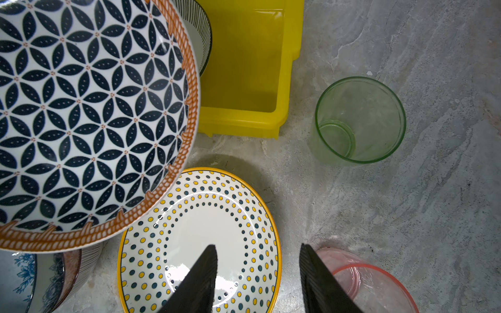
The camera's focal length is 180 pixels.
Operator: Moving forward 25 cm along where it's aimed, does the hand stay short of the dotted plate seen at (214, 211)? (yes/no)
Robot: No
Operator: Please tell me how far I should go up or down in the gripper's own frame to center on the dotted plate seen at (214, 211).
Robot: Down: 9.2 cm
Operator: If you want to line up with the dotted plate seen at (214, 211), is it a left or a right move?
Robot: Left
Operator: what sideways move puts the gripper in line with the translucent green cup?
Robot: Right: 14.2 cm
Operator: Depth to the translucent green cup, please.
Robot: 24.6 cm
